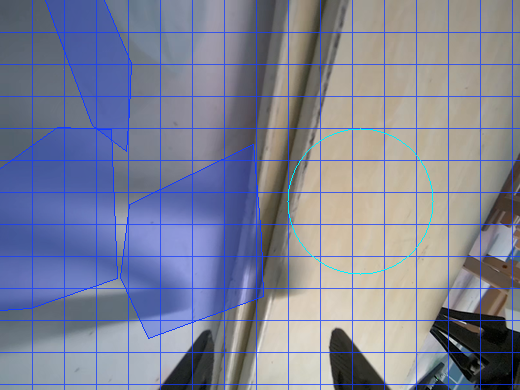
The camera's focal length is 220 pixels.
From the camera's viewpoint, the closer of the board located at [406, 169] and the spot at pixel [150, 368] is the spot at pixel [150, 368].
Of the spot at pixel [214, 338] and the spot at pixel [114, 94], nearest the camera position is the spot at pixel [114, 94].
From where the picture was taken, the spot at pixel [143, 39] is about 0.07 m away.
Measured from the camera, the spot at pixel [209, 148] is 0.08 m away.
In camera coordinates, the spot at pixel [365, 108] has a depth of 0.09 m.
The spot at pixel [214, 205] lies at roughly 0.09 m from the camera.
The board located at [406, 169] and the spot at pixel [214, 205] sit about 0.11 m from each other.
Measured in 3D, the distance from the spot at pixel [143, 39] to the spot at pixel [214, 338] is 0.12 m.
